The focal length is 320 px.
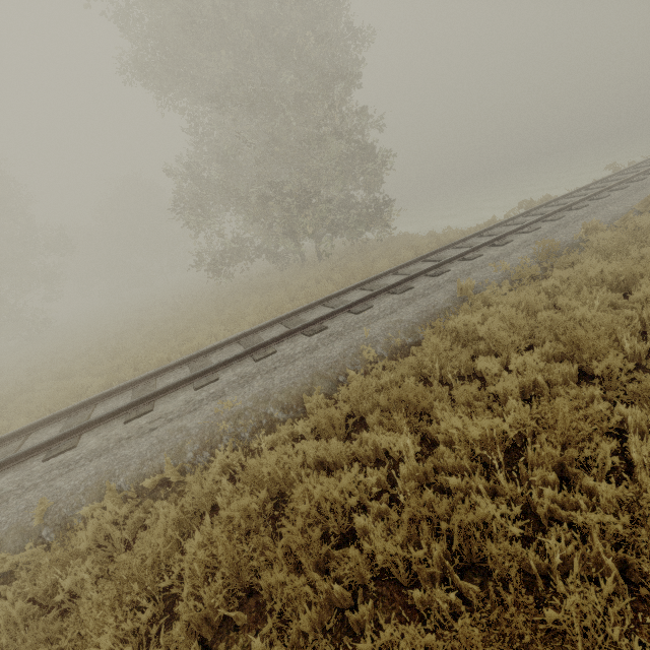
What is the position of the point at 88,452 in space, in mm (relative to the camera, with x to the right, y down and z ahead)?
(-4263, 2301, 5867)

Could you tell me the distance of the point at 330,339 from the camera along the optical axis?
24.7 ft

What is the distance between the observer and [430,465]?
3.74m

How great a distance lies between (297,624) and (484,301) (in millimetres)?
6944

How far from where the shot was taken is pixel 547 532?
9.64 feet

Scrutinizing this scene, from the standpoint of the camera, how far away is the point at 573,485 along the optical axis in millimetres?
3355

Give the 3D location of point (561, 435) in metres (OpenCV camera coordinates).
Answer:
(2.63, 1.23, 3.62)

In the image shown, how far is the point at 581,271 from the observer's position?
740 centimetres

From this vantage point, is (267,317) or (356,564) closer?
(356,564)

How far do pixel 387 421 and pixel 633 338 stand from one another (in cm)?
371

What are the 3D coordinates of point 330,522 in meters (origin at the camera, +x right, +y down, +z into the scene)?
(0.06, 2.19, 3.61)

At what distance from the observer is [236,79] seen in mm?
13414

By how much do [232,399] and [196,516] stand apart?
2.16 m

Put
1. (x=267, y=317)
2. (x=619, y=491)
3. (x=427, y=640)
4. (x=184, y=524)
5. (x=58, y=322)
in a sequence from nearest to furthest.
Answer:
(x=427, y=640) < (x=619, y=491) < (x=184, y=524) < (x=267, y=317) < (x=58, y=322)

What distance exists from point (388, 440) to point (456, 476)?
0.88 metres

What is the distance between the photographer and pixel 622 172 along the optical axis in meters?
15.9

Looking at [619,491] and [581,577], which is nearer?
[581,577]

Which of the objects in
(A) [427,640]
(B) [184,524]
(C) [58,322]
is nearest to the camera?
(A) [427,640]

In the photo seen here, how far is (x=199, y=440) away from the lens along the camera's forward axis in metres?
5.51

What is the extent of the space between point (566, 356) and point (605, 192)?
40.7 feet

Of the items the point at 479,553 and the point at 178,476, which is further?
the point at 178,476

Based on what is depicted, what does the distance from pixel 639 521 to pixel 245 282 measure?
21055 mm

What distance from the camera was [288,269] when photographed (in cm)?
2225
